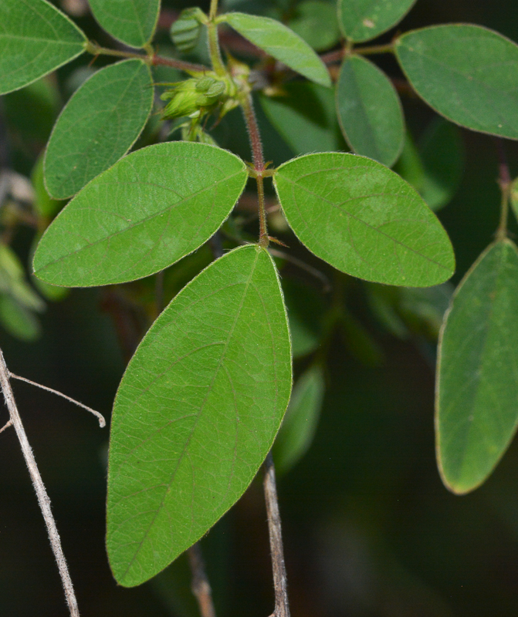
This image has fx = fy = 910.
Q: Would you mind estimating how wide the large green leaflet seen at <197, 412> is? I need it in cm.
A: ~2.1 cm.
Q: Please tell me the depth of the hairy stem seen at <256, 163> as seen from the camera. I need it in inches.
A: ~5.1 in.
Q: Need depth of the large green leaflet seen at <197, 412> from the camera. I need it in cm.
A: ~11.9 cm.
